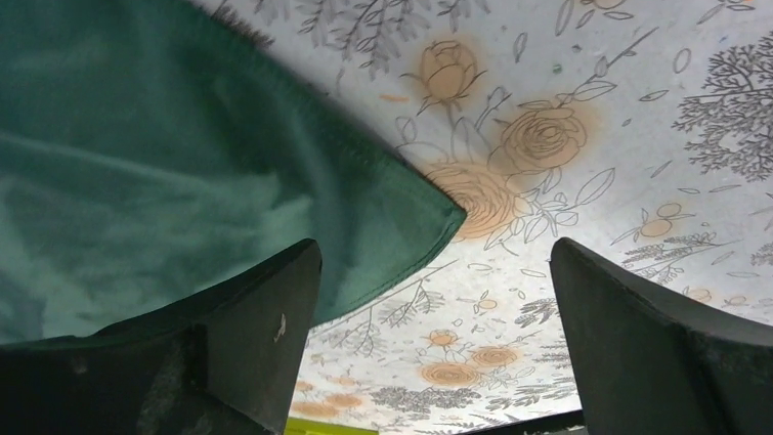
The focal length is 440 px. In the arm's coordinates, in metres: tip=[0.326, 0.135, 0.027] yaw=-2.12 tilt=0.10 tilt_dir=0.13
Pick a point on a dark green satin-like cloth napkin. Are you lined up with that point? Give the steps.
Dark green satin-like cloth napkin: at (182, 164)
Where the gripper would land: (439, 203)
Error right in the picture ≈ -0.094 m
Error up in the picture ≈ 0.013 m
Picture right, in the arm's axes = (cos(yaw), sin(yaw)) = (cos(-2.12), sin(-2.12)) = (-0.522, -0.853)
Picture up, in the arm's axes = (-sin(yaw), cos(yaw)) = (0.853, -0.522)
Move = error right × picture right + error up × picture up = -0.094 × (-0.522, -0.853) + 0.013 × (0.853, -0.522) = (0.060, 0.073) m
New position = tip + move = (0.326, 0.135) + (0.060, 0.073) = (0.386, 0.208) m
Length of the move = √(0.060² + 0.073²) = 0.094 m
Lined up (within 0.02 m)? 0.094 ≥ 0.02, so no
